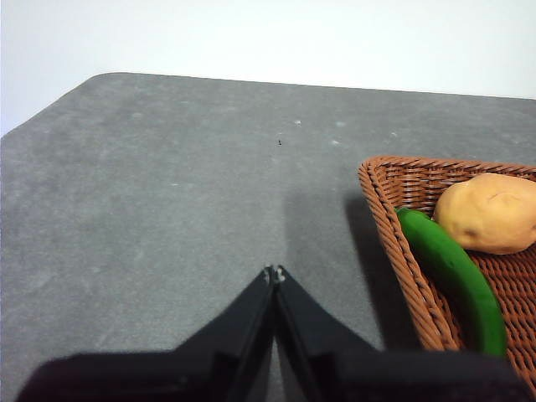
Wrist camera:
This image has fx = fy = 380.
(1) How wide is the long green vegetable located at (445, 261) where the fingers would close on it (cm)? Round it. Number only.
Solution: 3
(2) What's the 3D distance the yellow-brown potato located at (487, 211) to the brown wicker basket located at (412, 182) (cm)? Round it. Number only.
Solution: 8
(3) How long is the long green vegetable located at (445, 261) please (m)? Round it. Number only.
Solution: 0.12
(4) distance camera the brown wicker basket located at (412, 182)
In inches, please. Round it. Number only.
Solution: 14
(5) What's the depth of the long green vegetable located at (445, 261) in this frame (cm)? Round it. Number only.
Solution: 27
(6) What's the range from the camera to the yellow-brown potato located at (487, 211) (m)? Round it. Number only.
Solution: 0.29
